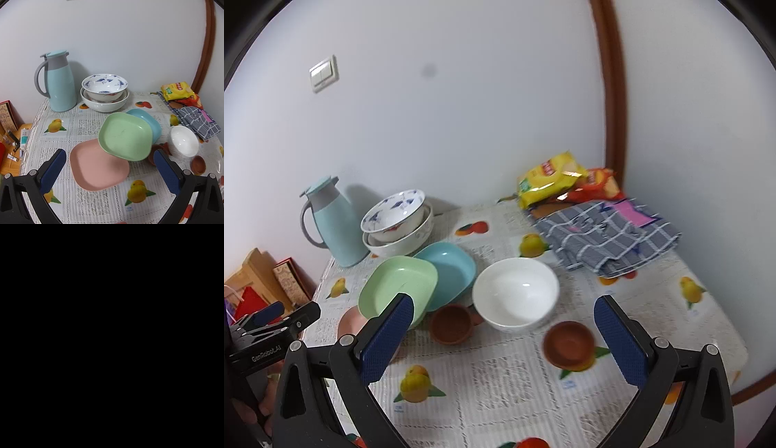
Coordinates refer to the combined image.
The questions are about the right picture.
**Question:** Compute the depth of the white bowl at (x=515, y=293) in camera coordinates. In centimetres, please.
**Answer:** The white bowl at (x=515, y=293) sits about 34 cm away.

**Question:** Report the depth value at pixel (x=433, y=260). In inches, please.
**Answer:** Around 17 in.

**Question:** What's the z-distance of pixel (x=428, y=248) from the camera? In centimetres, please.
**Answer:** 42 cm.

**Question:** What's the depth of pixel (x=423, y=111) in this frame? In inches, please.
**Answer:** The camera is 18 in from pixel (x=423, y=111).

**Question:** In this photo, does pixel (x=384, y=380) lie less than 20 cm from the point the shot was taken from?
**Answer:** no

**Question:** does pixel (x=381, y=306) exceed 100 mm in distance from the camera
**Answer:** yes

